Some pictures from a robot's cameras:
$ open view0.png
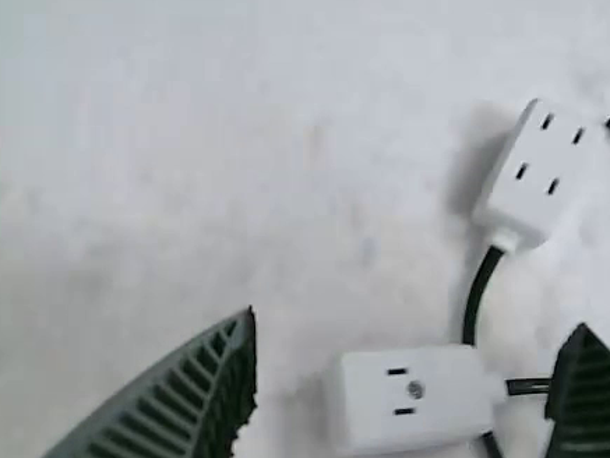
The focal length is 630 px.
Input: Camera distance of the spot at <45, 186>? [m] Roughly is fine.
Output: 0.21 meters
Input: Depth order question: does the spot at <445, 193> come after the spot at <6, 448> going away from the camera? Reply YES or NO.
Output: YES
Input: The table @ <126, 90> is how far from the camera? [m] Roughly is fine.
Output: 0.22 meters
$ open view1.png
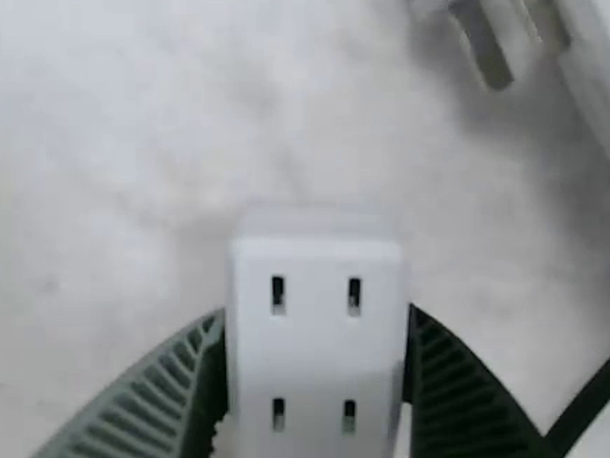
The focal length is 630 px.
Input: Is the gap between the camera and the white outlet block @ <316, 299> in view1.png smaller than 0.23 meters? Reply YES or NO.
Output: YES
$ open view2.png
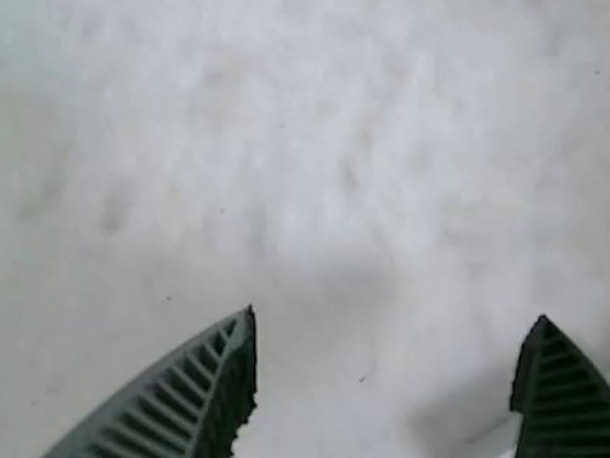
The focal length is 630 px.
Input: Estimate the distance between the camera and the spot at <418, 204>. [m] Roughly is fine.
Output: 0.15 meters
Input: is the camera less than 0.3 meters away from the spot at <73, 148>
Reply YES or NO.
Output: YES
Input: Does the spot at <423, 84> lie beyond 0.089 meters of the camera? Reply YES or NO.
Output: YES
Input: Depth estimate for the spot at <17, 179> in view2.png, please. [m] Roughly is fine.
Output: 0.17 meters
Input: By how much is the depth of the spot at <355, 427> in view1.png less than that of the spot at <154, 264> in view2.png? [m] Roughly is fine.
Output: 0.06 meters
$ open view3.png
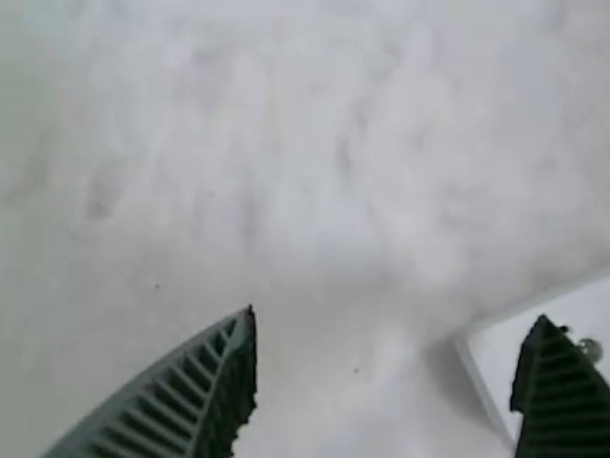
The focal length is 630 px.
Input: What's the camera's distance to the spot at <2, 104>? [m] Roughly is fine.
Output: 0.16 meters
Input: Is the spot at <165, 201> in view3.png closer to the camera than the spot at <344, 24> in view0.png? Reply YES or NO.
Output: YES
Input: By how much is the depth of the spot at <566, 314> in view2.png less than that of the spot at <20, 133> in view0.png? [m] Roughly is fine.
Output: 0.06 meters
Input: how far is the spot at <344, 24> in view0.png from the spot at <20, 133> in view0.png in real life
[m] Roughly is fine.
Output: 0.12 meters
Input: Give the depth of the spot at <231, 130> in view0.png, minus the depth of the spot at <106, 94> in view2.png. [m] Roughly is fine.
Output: 0.05 meters
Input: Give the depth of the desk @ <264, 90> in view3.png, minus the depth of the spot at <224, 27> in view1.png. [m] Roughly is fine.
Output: 0.05 meters
